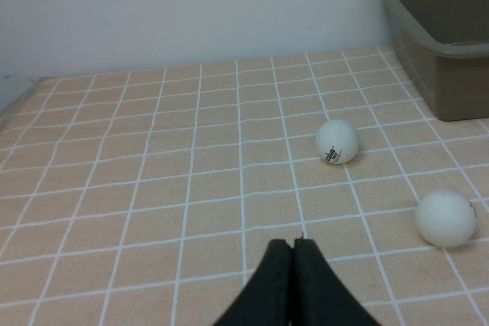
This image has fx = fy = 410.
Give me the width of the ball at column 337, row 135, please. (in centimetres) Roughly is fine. 4
